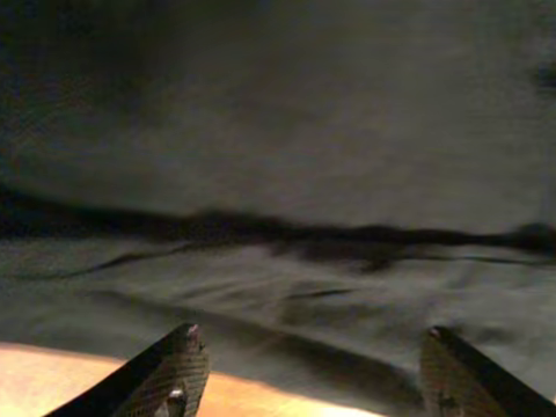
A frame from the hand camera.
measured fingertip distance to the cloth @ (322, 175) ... 77 millimetres
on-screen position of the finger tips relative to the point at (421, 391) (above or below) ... above
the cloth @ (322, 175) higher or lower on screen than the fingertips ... higher
